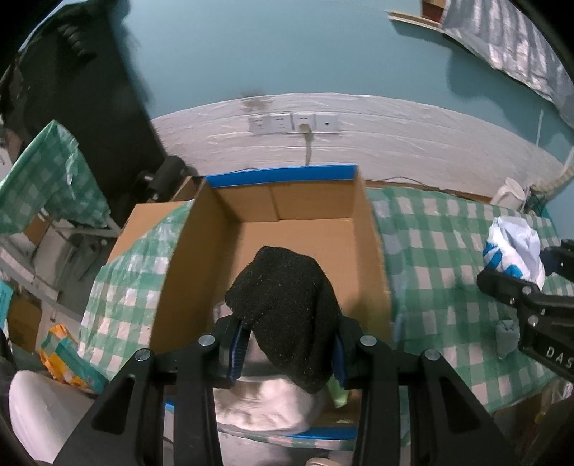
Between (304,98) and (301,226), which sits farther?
(304,98)

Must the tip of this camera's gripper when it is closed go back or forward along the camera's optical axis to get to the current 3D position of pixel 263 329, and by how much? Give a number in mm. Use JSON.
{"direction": "back", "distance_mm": 49}

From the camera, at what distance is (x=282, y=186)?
12.35 inches

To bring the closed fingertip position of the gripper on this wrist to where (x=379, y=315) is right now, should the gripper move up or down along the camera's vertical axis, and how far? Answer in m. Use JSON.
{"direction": "down", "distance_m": 0.034}

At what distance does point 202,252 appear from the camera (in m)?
0.30

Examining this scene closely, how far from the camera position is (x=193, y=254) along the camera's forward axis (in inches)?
10.83

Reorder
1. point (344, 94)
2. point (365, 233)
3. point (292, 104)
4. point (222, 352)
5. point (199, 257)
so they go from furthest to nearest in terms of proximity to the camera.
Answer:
point (292, 104) → point (344, 94) → point (199, 257) → point (365, 233) → point (222, 352)

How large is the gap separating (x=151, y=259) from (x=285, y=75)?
0.67 meters

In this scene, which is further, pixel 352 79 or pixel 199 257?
pixel 352 79

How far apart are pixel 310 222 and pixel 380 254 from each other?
0.610ft

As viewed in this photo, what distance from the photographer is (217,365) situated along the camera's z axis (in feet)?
0.22

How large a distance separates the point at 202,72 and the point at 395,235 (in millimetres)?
815

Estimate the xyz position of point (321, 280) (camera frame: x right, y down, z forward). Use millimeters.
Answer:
(16, 17, 94)

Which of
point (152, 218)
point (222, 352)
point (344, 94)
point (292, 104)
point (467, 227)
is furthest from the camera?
point (292, 104)

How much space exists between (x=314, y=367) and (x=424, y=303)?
25.3cm

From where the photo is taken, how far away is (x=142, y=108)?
0.70 metres

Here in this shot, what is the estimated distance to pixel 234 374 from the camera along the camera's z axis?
0.07 m

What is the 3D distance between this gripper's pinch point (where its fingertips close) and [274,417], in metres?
0.10

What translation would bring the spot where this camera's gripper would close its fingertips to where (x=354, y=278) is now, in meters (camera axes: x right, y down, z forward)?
(0.098, 0.017, 0.168)

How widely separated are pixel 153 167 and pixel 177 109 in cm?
30.8

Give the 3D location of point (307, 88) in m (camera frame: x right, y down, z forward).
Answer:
(0.073, -0.515, 0.605)

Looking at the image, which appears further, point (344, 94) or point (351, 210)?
point (344, 94)

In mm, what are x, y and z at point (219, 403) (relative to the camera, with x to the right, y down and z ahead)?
(-52, 129, 135)

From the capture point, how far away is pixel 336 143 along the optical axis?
0.77 metres

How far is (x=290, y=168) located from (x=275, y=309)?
23.6 centimetres

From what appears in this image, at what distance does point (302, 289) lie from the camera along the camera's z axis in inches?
3.43

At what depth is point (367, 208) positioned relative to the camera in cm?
23.3
